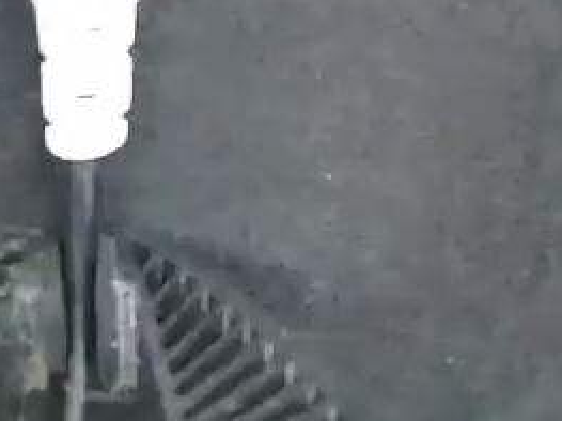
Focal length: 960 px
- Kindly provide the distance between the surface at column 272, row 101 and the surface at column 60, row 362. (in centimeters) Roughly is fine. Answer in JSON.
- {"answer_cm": 4}
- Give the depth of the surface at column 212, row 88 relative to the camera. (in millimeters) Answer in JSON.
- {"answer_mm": 117}
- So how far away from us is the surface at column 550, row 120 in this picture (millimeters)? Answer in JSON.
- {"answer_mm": 125}
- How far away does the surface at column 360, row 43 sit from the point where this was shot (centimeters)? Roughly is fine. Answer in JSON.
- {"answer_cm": 12}
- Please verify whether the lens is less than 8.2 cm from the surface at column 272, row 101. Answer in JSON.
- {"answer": false}
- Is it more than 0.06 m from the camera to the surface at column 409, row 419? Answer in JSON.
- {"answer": true}
